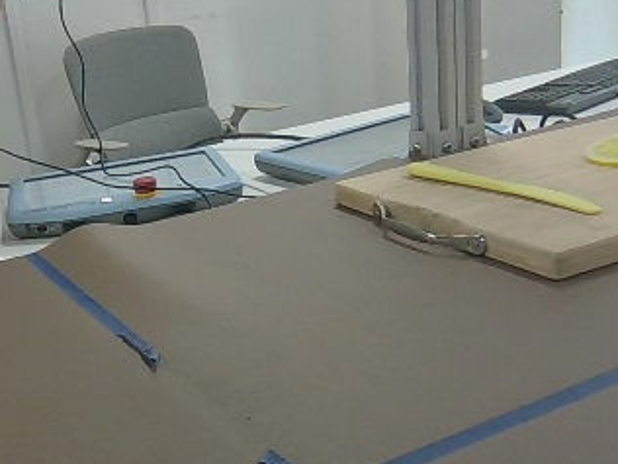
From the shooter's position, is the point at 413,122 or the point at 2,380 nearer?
the point at 2,380

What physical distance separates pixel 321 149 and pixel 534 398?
88.1 centimetres

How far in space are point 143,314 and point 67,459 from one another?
0.16m

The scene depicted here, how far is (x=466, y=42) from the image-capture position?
32.28 inches

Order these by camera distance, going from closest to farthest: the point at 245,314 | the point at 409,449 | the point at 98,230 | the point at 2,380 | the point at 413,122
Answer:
the point at 409,449 → the point at 2,380 → the point at 245,314 → the point at 98,230 → the point at 413,122

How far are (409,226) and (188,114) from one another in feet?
6.51

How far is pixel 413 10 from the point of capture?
803 millimetres

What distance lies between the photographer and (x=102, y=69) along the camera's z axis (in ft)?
7.89

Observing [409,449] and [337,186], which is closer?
[409,449]

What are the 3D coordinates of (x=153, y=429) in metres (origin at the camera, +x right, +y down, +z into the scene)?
(-0.071, 0.091, 0.411)

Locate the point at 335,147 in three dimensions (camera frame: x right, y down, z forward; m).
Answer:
(0.035, -0.116, 1.269)

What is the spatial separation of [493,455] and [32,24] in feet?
7.84

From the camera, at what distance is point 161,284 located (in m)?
0.59

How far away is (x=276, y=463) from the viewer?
1.241 ft

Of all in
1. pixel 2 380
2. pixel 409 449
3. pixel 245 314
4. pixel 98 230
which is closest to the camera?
pixel 409 449

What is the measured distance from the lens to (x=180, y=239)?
680mm

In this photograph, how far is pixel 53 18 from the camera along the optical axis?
8.314 ft

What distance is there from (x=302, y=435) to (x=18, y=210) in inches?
31.39

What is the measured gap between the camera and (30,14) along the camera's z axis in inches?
98.19

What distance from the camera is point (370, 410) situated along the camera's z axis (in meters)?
0.42

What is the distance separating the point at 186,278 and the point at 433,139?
318 mm

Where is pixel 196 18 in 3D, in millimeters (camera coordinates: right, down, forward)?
(-345, -653, 2785)

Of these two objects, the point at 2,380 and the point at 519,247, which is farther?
the point at 519,247
